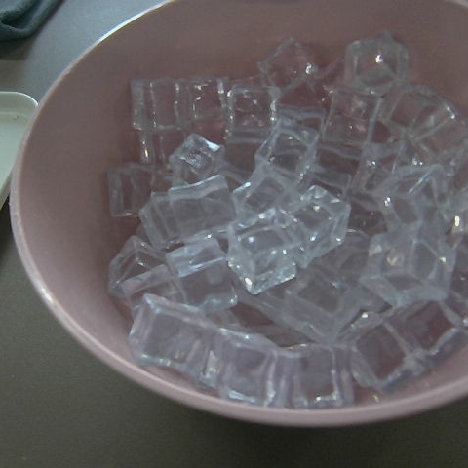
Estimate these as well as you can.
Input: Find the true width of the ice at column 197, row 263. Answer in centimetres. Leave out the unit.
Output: 2.1
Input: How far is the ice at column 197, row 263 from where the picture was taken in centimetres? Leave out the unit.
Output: 18.0
